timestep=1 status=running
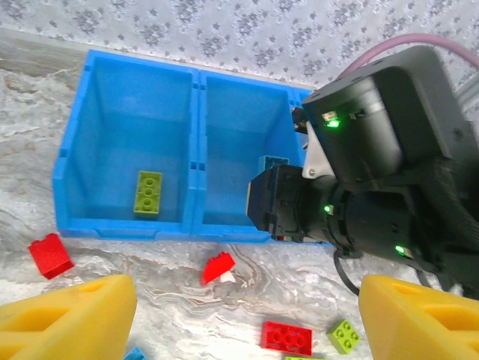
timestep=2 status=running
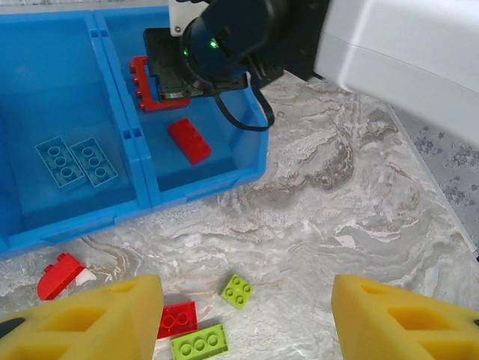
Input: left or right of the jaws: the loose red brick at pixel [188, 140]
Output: Left
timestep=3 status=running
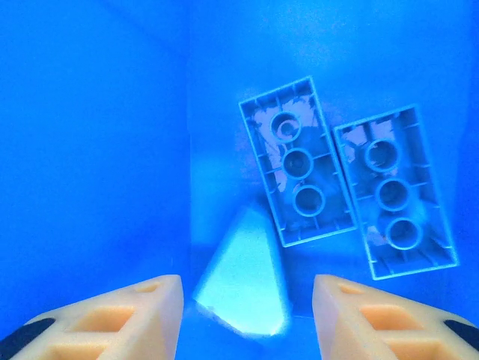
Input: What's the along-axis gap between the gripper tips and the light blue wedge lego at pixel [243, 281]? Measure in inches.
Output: 0.8 inches
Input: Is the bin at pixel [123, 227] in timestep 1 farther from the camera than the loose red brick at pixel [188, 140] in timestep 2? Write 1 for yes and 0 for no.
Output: 0
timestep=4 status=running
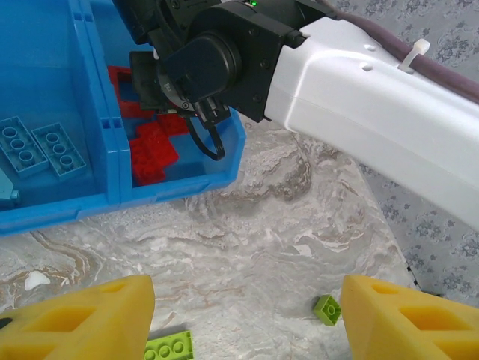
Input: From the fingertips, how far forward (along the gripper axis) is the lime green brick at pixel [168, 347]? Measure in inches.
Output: 5.7 inches
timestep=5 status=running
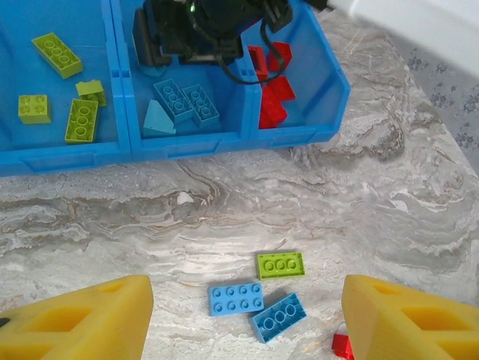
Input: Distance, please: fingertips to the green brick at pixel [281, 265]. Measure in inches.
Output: 12.3 inches
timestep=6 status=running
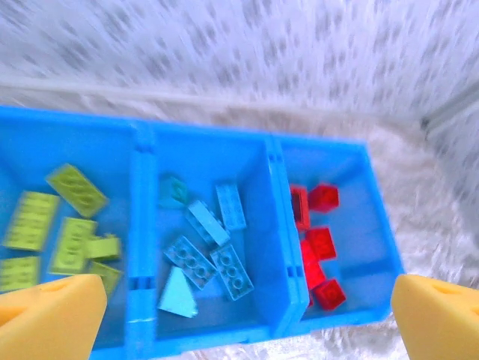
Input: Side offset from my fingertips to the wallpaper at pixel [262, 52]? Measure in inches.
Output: Right 0.9 inches
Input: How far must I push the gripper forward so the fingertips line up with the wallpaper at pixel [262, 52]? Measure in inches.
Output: 17.3 inches
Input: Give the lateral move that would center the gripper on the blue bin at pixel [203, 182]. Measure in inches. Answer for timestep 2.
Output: Left 2.1 inches
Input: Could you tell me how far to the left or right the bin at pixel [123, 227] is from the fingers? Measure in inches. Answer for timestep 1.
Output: Left 5.8 inches
